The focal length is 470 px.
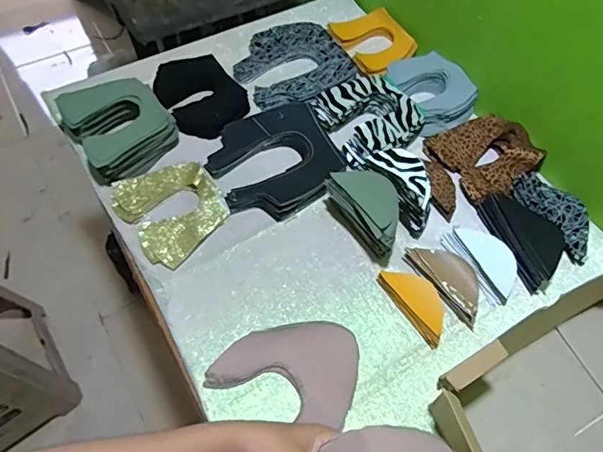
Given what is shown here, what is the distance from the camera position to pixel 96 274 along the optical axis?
4.823 ft

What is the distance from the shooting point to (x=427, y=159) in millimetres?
736

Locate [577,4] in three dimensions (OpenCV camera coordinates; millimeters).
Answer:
(347, -278, 563)

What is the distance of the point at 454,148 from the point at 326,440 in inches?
19.11

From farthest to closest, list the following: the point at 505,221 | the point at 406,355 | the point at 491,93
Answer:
the point at 491,93
the point at 505,221
the point at 406,355

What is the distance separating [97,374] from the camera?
1314 mm

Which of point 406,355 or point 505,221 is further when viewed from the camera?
point 505,221

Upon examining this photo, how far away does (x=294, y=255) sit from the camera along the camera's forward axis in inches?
25.98

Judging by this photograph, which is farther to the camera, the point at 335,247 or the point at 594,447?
the point at 335,247

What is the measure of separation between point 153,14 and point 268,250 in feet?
1.946

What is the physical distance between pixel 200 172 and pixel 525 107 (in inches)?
19.79

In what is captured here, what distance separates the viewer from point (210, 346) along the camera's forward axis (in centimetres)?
59.0

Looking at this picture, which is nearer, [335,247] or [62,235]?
[335,247]

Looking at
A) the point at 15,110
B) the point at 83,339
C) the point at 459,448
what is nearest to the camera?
the point at 459,448

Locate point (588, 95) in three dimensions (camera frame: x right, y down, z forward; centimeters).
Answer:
(38.9, -17.7, 60.9)

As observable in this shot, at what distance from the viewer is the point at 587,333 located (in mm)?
573

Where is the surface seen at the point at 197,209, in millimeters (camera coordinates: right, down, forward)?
(-147, -23, 687)

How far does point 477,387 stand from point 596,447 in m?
0.143

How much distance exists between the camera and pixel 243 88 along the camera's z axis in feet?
2.596

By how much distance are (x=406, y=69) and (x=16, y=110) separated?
1.529m

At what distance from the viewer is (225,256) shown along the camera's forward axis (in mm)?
663

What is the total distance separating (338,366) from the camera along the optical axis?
568mm

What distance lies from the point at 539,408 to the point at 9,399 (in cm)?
106.8
